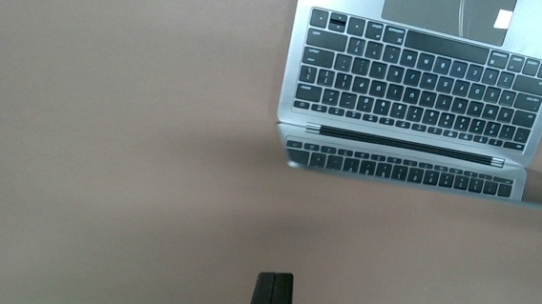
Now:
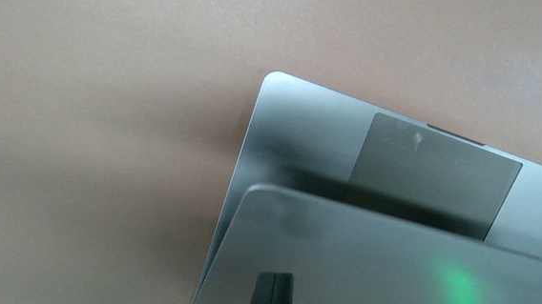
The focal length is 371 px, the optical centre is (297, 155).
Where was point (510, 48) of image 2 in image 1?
out of view
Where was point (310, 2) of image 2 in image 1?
out of view
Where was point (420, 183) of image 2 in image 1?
out of view
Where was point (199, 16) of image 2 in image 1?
out of view
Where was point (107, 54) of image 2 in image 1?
out of view
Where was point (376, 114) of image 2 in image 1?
out of view
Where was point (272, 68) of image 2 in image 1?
out of view
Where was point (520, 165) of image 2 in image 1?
out of view
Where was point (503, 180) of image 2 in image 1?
out of view
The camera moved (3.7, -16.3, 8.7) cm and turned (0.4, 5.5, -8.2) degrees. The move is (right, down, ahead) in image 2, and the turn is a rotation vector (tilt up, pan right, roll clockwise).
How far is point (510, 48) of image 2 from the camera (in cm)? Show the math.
Match in image 1: out of view, so can't triangulate
Estimated depth ≈ 27.3 cm
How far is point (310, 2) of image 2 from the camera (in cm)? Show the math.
Match in image 1: out of view, so can't triangulate
Estimated depth ≈ 24.7 cm
